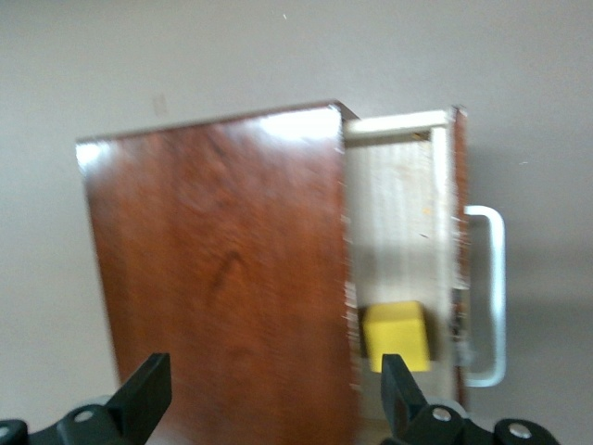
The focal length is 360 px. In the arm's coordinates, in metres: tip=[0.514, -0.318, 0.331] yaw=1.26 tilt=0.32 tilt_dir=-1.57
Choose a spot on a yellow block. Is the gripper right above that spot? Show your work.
Yellow block: pixel (394, 326)
Going straight down, the gripper lands at: (336, 274)
Error right in the image ≈ 0.044 m
Error up in the image ≈ -0.056 m
Image right, in the arm's axes = (cos(yaw), sin(yaw)) = (cos(1.26), sin(1.26)) = (0.306, 0.952)
Image up, in the arm's axes = (-sin(yaw), cos(yaw)) = (-0.952, 0.306)
Move = error right × image right + error up × image up = 0.044 × (0.306, 0.952) + (-0.056) × (-0.952, 0.306) = (0.067, 0.025) m
New position = tip + move = (0.514, -0.318) + (0.067, 0.025) = (0.581, -0.293) m
Length of the move = √(0.067² + 0.025²) = 0.072 m
Lined up (within 0.02 m)? 0.072 ≥ 0.02, so no
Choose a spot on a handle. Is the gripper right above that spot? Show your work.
Handle: pixel (491, 377)
Going straight down, the gripper lands at: (336, 274)
Error right in the image ≈ 0.161 m
Error up in the image ≈ -0.192 m
Image right, in the arm's axes = (cos(yaw), sin(yaw)) = (cos(1.26), sin(1.26)) = (0.306, 0.952)
Image up, in the arm's axes = (-sin(yaw), cos(yaw)) = (-0.952, 0.306)
Move = error right × image right + error up × image up = 0.161 × (0.306, 0.952) + (-0.192) × (-0.952, 0.306) = (0.232, 0.095) m
New position = tip + move = (0.514, -0.318) + (0.232, 0.095) = (0.746, -0.223) m
Length of the move = √(0.232² + 0.095²) = 0.251 m
Lined up (within 0.02 m)? 0.251 ≥ 0.02, so no
